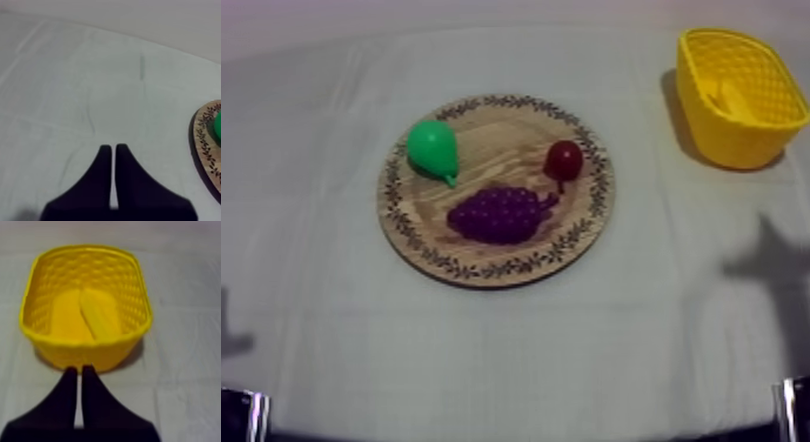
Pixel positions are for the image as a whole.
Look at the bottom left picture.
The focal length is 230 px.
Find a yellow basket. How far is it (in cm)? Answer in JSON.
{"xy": [84, 349], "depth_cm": 28.0}
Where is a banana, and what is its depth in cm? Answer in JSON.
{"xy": [99, 315], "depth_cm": 43.2}
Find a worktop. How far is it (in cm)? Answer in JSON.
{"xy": [213, 338], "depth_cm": 40.2}
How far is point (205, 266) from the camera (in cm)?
54.0
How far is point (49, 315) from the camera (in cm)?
42.2
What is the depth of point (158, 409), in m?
0.324
